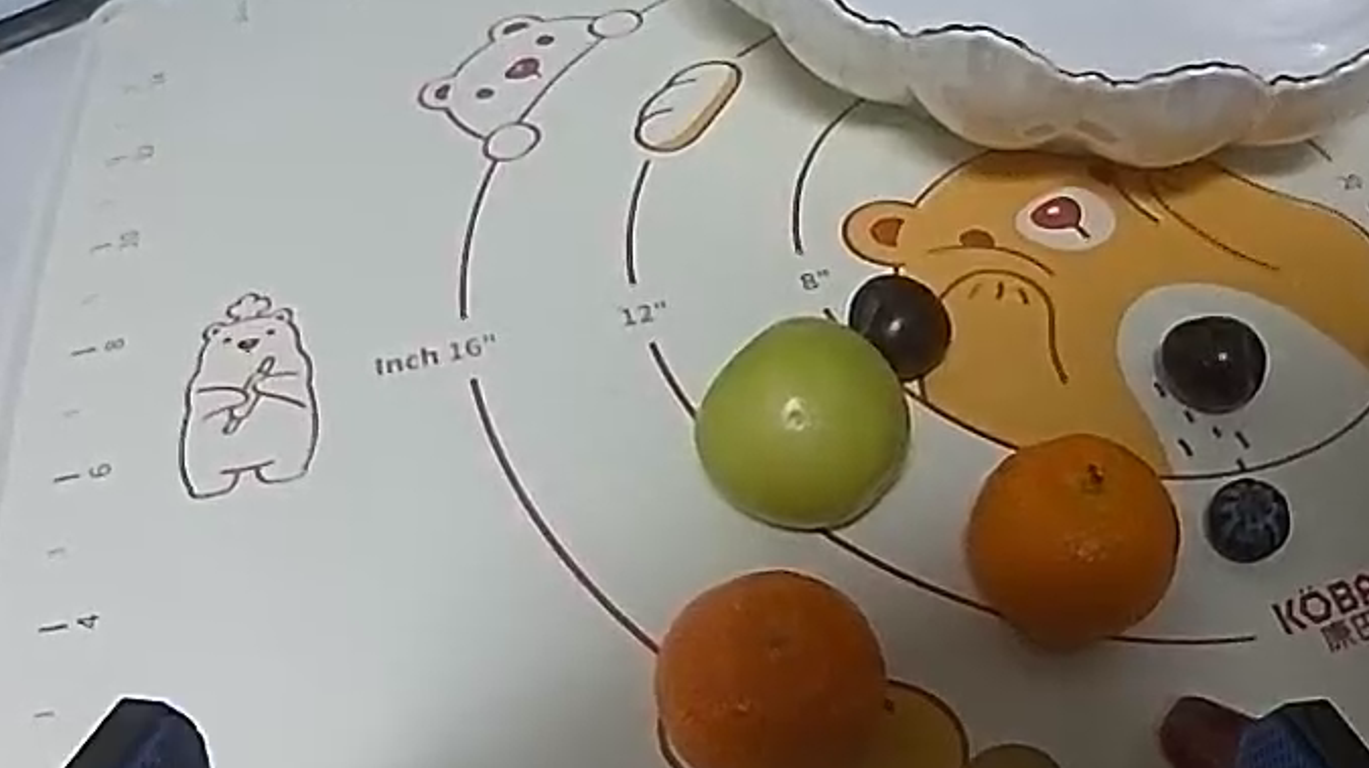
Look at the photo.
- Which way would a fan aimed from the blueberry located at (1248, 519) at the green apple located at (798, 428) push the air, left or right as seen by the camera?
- Left
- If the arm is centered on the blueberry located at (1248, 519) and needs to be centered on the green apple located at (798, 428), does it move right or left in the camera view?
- Left
